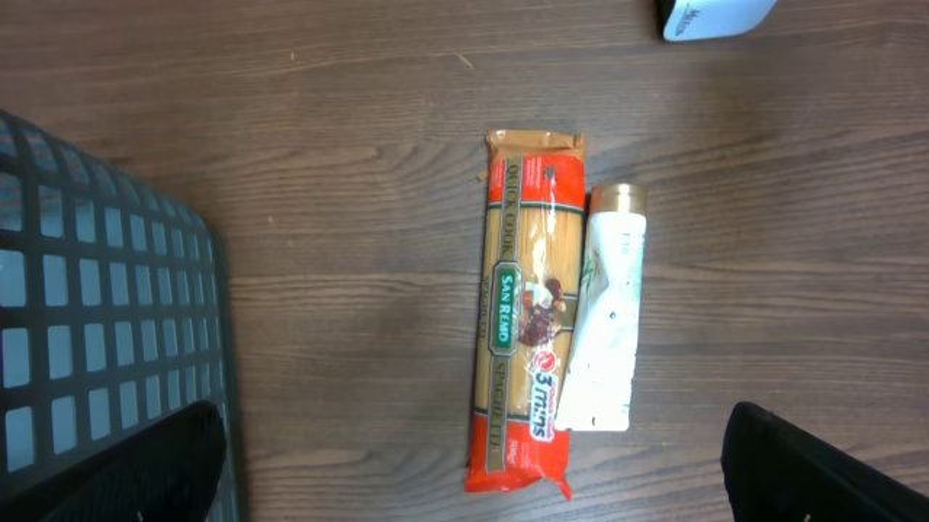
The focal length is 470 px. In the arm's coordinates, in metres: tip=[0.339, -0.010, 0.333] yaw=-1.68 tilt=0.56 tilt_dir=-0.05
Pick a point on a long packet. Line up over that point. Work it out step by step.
Long packet: pixel (533, 238)
Going straight down, the gripper lands at: (475, 337)
Offset right in the image: about 0.049 m
Offset up in the image: about 0.086 m
Image right, in the arm's axes = (cos(yaw), sin(yaw)) = (cos(-1.68), sin(-1.68)) = (-0.109, -0.994)
Image up, in the arm's axes = (-sin(yaw), cos(yaw)) = (0.994, -0.109)
Move = offset right * image right + offset up * image up = 0.049 * (-0.109, -0.994) + 0.086 * (0.994, -0.109) = (0.080, -0.058) m
New position = tip + move = (0.339, -0.010) + (0.080, -0.058) = (0.419, -0.068) m
Length of the move = sqrt(0.080^2 + (-0.058)^2) = 0.099 m
Lined up before moving (within 0.02 m)? 0.099 >= 0.02, so no
